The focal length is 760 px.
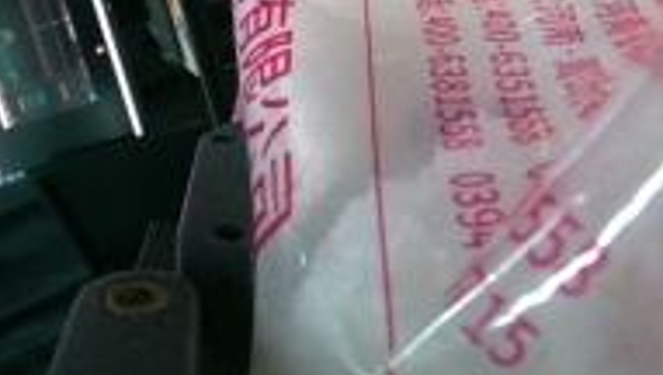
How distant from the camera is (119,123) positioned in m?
1.73

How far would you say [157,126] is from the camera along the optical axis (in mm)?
1748

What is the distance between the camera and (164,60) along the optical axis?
168.4 centimetres

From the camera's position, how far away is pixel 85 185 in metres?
1.74

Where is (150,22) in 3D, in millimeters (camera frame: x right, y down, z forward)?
(-405, -369, 1666)

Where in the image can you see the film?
(598, 203)

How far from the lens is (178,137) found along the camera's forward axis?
1.64 metres

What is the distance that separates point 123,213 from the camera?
1.80m

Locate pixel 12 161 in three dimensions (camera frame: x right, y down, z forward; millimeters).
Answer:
(-746, -61, 1718)

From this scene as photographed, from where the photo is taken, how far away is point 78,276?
2228mm

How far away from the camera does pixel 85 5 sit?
5.470ft
